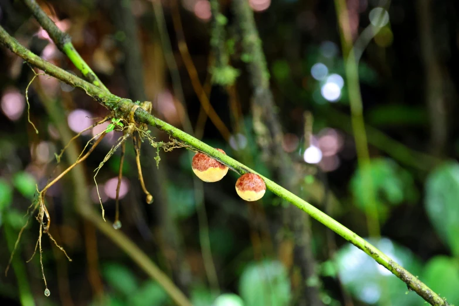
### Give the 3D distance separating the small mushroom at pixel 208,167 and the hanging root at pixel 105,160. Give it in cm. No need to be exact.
4

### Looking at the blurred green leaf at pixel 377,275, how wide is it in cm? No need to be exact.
5

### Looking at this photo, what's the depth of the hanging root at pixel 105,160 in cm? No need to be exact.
24

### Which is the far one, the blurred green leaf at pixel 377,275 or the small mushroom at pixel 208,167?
blurred green leaf

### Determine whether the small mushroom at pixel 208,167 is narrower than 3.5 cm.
yes

